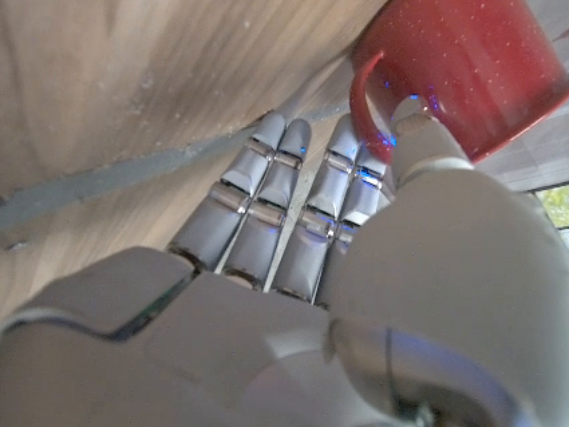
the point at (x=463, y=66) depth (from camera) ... 11.7 centimeters.
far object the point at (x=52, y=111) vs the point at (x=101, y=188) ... The point at (x=101, y=188).
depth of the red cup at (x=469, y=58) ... 11.6 centimeters.
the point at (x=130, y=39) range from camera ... 6.6 centimeters.
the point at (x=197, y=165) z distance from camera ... 15.6 centimeters.
